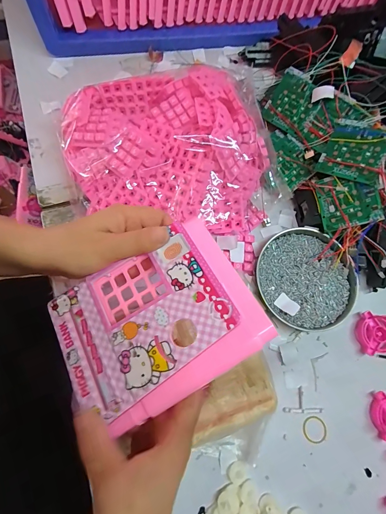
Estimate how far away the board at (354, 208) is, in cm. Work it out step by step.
Edge pixels: (318, 210), (379, 193)
Real size ≈ 8.2 cm
Apparent size = √((379 - 318)² + (210 - 193)²) = 63 px
Focal length ≈ 270 px
Depth = focal length · real size / apparent size = 270 · 8.2 / 63 = 35.1 cm
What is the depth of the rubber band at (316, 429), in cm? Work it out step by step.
Edge pixels: (314, 415), (314, 444)
Real size ≈ 3.5 cm
Apparent size = 444 - 415 = 29 px
Depth = focal length · real size / apparent size = 270 · 3.5 / 29 = 32.6 cm
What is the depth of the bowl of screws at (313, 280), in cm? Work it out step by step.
Edge pixels: (306, 227), (306, 332)
Real size ≈ 14.0 cm
Apparent size = 332 - 227 = 105 px
Depth = focal length · real size / apparent size = 270 · 14.0 / 105 = 36.0 cm
